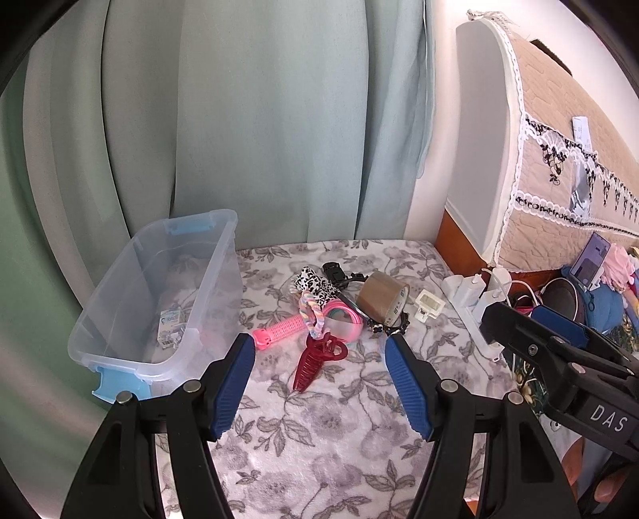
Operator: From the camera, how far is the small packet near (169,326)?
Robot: 0.369 m.
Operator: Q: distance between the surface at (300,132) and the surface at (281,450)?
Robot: 0.483 m.
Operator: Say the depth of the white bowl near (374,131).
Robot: Not in the image.
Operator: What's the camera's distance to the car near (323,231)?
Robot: Not found.
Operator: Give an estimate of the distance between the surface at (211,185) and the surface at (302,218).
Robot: 0.204 m.
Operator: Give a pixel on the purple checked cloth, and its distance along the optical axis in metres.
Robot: Not in this picture.
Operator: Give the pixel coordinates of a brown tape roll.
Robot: (381,297)
